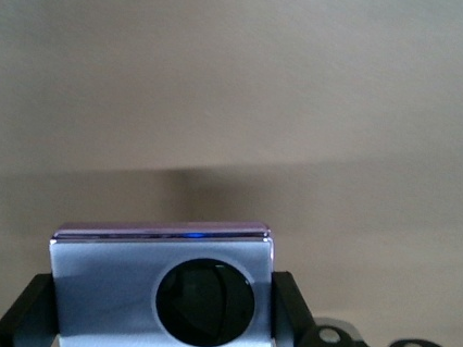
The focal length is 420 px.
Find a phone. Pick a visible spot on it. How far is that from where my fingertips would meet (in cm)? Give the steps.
Where the fingertips would meet: at (164, 285), depth ≈ 16.4 cm
Phone: at (163, 304), depth ≈ 13.3 cm
Forward = object depth - fingertip depth = 13.3 - 16.4 = -3.1 cm
Right of the fingertips ≈ 0.2 cm
Down from the fingertips ≈ -0.5 cm
Straight-line distance = √(forward² + right² + down²) = √((-3.1)² + 0.2² + (-0.5)²) = 3.1 cm
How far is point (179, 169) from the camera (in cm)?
19.9
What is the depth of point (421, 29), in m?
0.171
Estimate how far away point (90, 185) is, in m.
0.203
